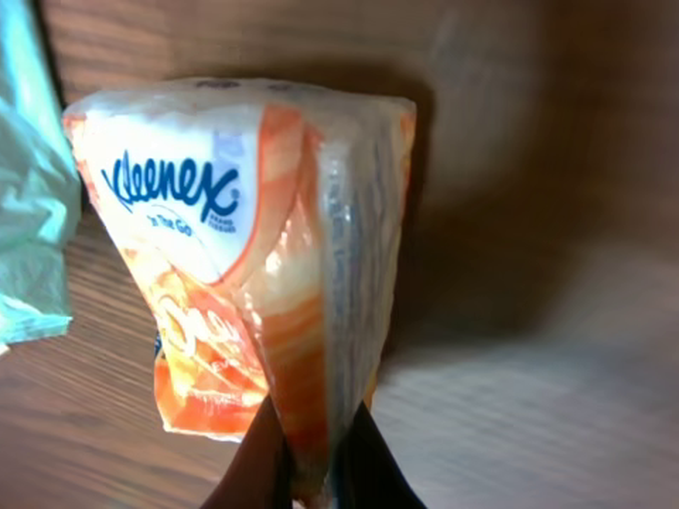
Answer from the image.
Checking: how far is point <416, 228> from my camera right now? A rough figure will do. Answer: I'd estimate 88 millimetres.
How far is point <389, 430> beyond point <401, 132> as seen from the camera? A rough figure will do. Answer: Close to 41 millimetres.
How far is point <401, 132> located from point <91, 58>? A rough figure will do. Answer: roughly 72 millimetres
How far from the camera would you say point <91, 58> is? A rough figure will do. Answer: I'd estimate 98 millimetres.
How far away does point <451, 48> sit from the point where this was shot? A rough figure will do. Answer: Looks like 72 millimetres.
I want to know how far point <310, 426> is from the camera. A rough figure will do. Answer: Its depth is about 71 millimetres.
